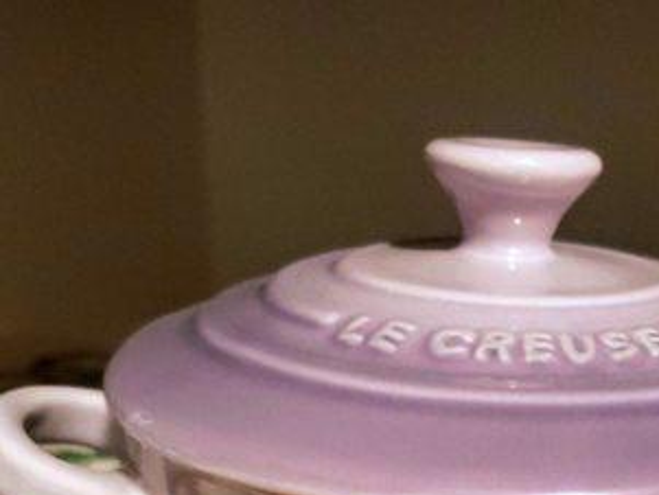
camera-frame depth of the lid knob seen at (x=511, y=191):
29.6 cm
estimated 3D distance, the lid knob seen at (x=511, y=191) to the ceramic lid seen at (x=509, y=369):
3.7 cm
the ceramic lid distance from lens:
27.1 cm
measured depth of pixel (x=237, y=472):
26.0 cm
